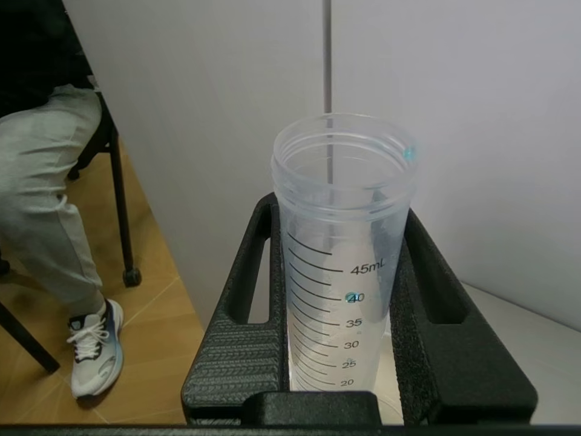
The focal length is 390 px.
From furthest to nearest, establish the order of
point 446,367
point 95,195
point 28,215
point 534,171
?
point 95,195
point 28,215
point 534,171
point 446,367

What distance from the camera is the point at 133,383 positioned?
1116mm

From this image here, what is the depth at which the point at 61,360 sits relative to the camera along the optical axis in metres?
1.16

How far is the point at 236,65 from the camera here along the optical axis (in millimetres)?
381

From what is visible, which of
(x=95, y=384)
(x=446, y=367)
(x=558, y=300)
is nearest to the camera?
(x=446, y=367)

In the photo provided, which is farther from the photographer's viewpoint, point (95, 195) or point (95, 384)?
point (95, 195)

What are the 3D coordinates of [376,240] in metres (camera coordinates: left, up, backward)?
(-0.021, -0.005, -0.096)

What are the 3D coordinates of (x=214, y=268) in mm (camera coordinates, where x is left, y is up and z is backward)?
(149, -100, -778)

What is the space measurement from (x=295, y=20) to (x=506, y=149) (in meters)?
0.18

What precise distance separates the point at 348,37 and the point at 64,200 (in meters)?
0.91

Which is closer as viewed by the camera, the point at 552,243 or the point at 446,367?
the point at 446,367

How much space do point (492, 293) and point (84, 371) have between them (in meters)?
1.08

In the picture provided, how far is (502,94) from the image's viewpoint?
0.791 feet

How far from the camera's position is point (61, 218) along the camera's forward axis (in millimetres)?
940

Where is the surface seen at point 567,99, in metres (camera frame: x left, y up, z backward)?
(-0.161, 0.069, -0.221)

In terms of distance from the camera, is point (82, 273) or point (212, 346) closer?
point (212, 346)

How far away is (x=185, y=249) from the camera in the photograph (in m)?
0.83

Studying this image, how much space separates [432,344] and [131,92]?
587mm

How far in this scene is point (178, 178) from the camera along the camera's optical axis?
0.64 meters

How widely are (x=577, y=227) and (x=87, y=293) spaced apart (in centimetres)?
113.9

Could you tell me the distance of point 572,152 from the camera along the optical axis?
236 millimetres

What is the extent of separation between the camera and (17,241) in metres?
0.91

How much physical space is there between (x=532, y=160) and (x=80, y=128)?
3.637 ft
